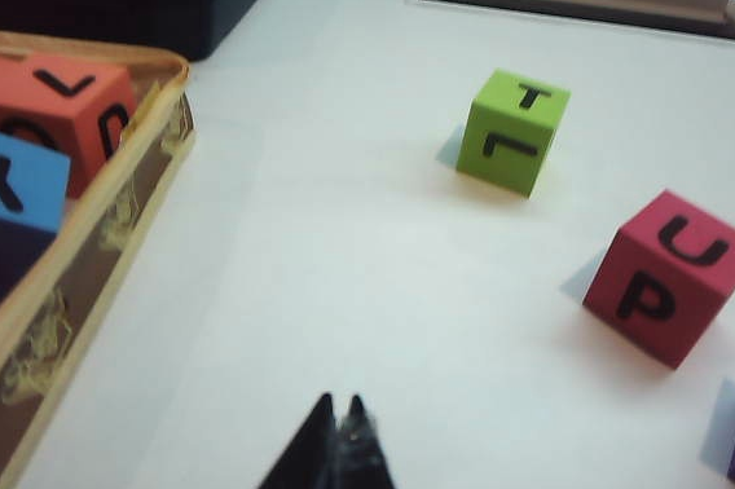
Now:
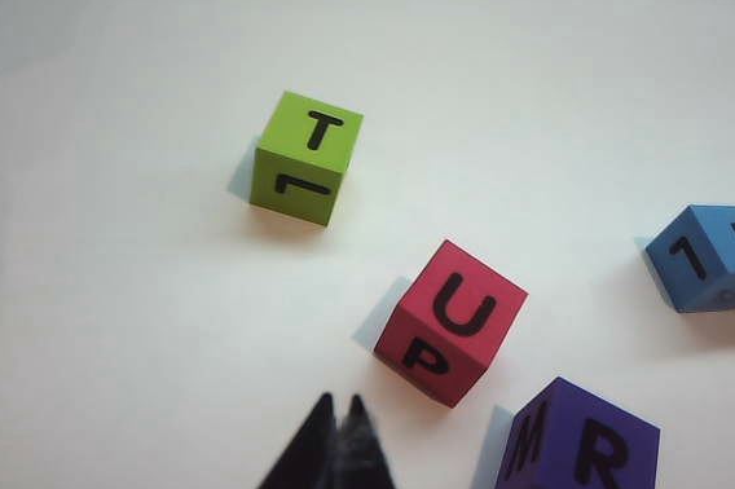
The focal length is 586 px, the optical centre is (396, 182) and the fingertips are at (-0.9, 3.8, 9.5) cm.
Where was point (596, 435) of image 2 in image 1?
out of view
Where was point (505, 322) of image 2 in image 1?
out of view
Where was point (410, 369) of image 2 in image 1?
[626, 320]
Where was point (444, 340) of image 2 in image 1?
[674, 269]
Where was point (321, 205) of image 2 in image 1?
[526, 171]
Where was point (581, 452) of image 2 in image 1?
out of view
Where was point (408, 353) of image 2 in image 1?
[624, 299]
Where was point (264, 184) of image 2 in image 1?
[473, 148]
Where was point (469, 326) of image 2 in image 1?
[701, 260]
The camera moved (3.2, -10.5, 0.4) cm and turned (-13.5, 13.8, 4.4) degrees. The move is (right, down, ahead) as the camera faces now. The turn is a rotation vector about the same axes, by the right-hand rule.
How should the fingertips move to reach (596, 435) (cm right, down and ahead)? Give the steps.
In image 1: out of view, so can't triangulate
Estimated depth ≈ 25.6 cm
Right of the camera ≈ 8.7 cm
Down from the camera ≈ 10.9 cm
Offset = (right, down, depth) - fingertips = (8.7, 10.9, 25.6) - (-0.9, 3.8, 9.5) = (9.6, 7.1, 16.1) cm
Between the fingers? no
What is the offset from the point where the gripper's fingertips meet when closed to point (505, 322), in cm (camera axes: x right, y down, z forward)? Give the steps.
In image 1: out of view, so can't triangulate
Estimated depth ≈ 28.2 cm
Right of the camera = (x - centre x) * depth / focal length = (505 - 396) * 28.2 / 586 = 5.2 cm
Down from the camera = (y - centre y) * depth / focal length = (322 - 182) * 28.2 / 586 = 6.7 cm
Offset = (right, down, depth) - fingertips = (5.2, 6.7, 28.2) - (-0.9, 3.8, 9.5) = (6.1, 2.9, 18.7) cm
Between the fingers? no
